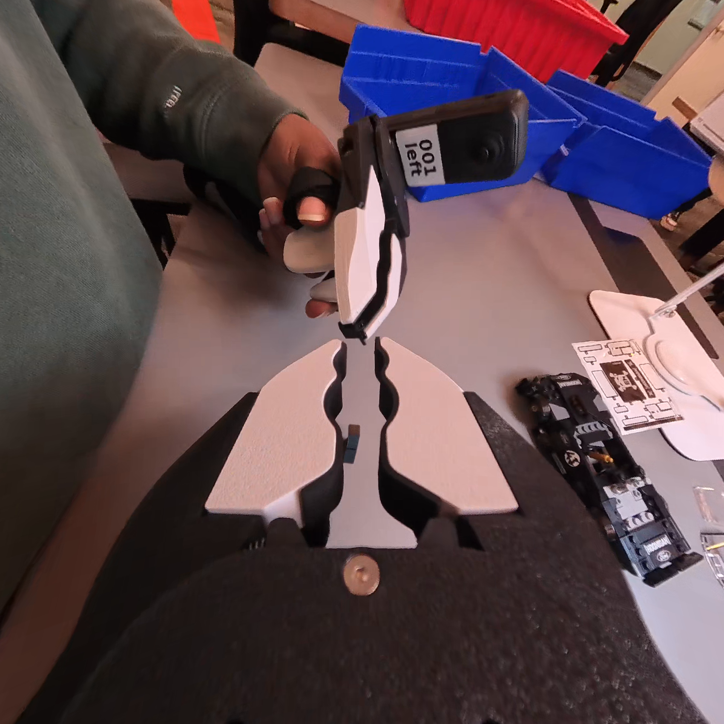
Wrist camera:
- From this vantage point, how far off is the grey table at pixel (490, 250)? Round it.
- about 16 in
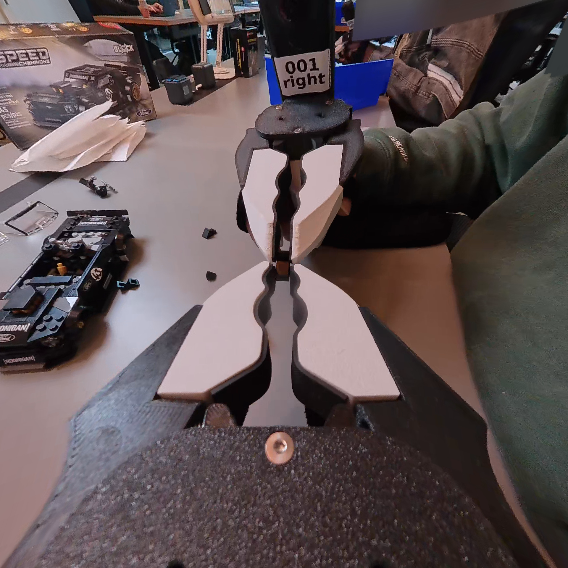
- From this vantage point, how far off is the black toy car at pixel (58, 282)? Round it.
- about 8 in
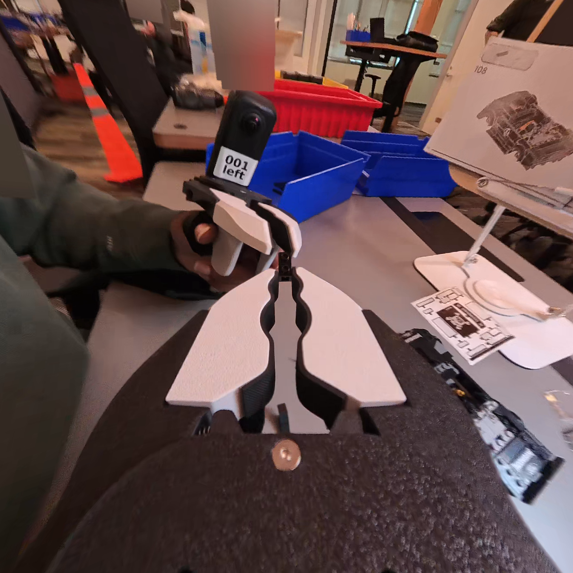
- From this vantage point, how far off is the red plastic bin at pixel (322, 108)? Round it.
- about 28 in
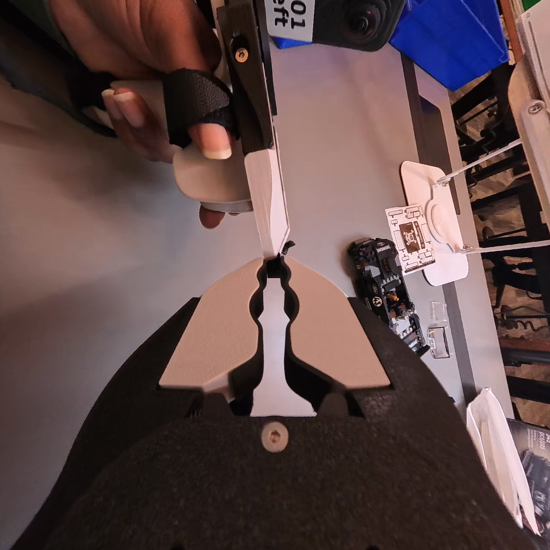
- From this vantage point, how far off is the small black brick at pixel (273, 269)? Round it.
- about 5 in
